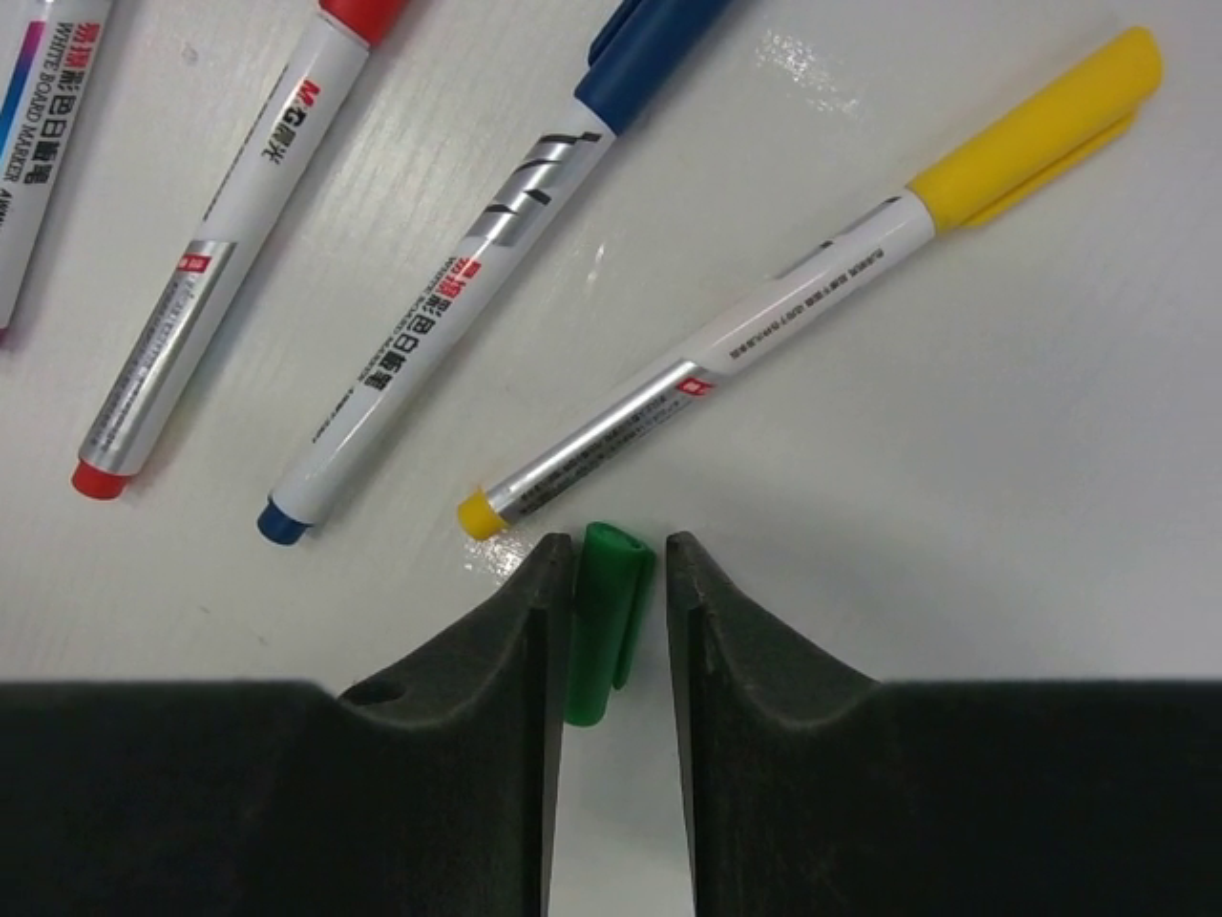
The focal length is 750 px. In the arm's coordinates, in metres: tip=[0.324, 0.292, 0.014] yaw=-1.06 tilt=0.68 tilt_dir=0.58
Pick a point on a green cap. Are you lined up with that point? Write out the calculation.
Green cap: pixel (617, 562)
Going straight down, the gripper lands at: (617, 548)
Error right in the image: about 0.001 m
Error up in the image: about 0.000 m
Image right, in the arm's axes = (cos(yaw), sin(yaw)) = (cos(-1.06), sin(-1.06)) = (0.489, -0.872)
Image up, in the arm's axes = (-sin(yaw), cos(yaw)) = (0.872, 0.489)
Move = error right * image right + error up * image up = 0.001 * (0.489, -0.872) + 0.000 * (0.872, 0.489) = (0.000, -0.001) m
New position = tip + move = (0.324, 0.292) + (0.000, -0.001) = (0.324, 0.291) m
Distance to move = sqrt(0.000^2 + (-0.001)^2) = 0.001 m
Lined up (within 0.02 m)? 0.001 < 0.02, so yes
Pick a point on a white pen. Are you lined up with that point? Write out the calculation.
White pen: pixel (58, 39)
Going straight down, the gripper lands at: (617, 548)
Error right in the image: about -0.092 m
Error up in the image: about 0.092 m
Image right, in the arm's axes = (cos(yaw), sin(yaw)) = (cos(-1.06), sin(-1.06)) = (0.489, -0.872)
Image up, in the arm's axes = (-sin(yaw), cos(yaw)) = (0.872, 0.489)
Move = error right * image right + error up * image up = -0.092 * (0.489, -0.872) + 0.092 * (0.872, 0.489) = (0.035, 0.125) m
New position = tip + move = (0.324, 0.292) + (0.035, 0.125) = (0.359, 0.417) m
Distance to move = sqrt(0.035^2 + 0.125^2) = 0.130 m
Lined up (within 0.02 m)? 0.130 >= 0.02, so no
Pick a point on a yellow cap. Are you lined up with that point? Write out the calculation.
Yellow cap: pixel (1079, 113)
Going straight down, the gripper lands at: (617, 548)
Error right in the image: about 0.077 m
Error up in the image: about 0.078 m
Image right, in the arm's axes = (cos(yaw), sin(yaw)) = (cos(-1.06), sin(-1.06)) = (0.489, -0.872)
Image up, in the arm's axes = (-sin(yaw), cos(yaw)) = (0.872, 0.489)
Move = error right * image right + error up * image up = 0.077 * (0.489, -0.872) + 0.078 * (0.872, 0.489) = (0.106, -0.029) m
New position = tip + move = (0.324, 0.292) + (0.106, -0.029) = (0.430, 0.263) m
Distance to move = sqrt(0.106^2 + (-0.029)^2) = 0.110 m
Lined up (within 0.02 m)? 0.110 >= 0.02, so no
